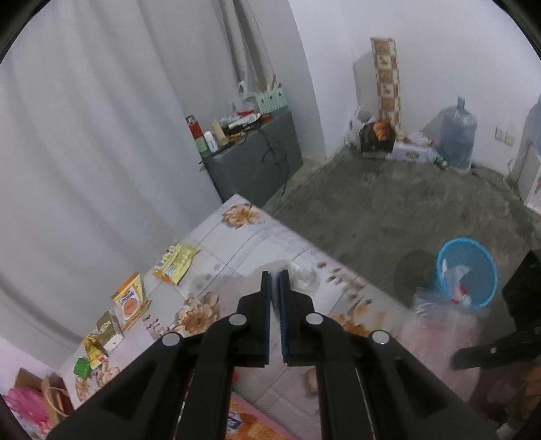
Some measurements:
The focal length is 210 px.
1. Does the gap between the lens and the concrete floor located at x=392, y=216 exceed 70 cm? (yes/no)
yes
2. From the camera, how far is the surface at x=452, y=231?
about 73 cm
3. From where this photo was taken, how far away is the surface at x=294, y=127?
about 119 cm
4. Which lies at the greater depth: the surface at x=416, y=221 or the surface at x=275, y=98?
the surface at x=275, y=98
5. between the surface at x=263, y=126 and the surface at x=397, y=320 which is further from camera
the surface at x=263, y=126
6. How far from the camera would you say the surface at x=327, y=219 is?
about 101 cm
